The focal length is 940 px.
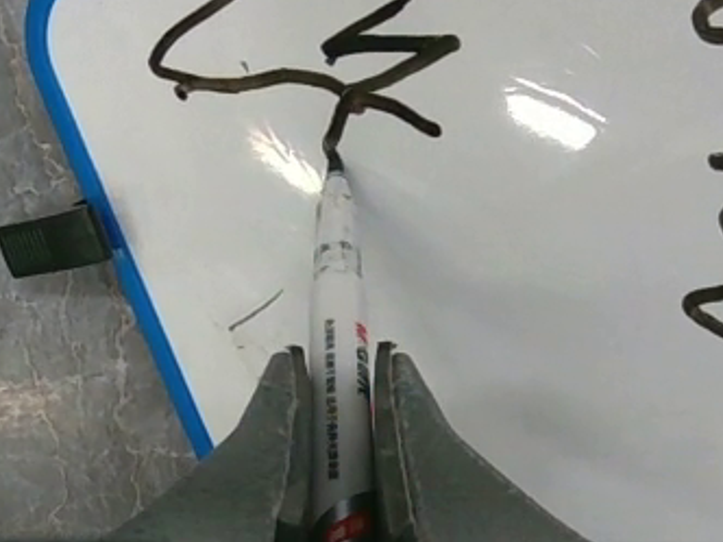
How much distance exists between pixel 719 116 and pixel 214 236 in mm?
106

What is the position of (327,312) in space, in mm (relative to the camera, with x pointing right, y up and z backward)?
(-5, -7, -153)

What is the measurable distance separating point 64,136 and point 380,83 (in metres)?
0.081

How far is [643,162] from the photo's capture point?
6.48 inches

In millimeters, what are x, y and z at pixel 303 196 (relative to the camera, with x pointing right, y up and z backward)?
(-12, 15, -195)

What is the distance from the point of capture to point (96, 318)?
244mm

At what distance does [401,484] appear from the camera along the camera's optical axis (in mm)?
89

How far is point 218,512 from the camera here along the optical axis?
0.082 meters

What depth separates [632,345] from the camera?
175 mm

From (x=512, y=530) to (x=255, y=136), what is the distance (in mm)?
132

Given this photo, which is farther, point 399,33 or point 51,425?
point 51,425

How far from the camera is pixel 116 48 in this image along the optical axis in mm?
204

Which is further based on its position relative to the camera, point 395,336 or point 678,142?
point 395,336

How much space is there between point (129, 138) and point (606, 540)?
0.435 feet

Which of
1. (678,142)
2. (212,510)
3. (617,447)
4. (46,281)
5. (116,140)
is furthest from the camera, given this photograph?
(46,281)

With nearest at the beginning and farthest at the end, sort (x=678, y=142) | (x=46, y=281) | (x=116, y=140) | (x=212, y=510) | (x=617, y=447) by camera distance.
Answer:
(x=212, y=510)
(x=678, y=142)
(x=617, y=447)
(x=116, y=140)
(x=46, y=281)

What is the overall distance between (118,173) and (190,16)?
0.041 metres

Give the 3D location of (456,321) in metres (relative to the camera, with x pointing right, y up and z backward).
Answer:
(0.019, -0.010, -0.189)

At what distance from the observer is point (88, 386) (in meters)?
0.245

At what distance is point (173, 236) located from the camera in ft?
0.695

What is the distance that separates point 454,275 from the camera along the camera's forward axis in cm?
18.6

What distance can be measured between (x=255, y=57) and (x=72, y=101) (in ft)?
0.163

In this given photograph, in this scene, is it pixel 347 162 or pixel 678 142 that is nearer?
pixel 678 142
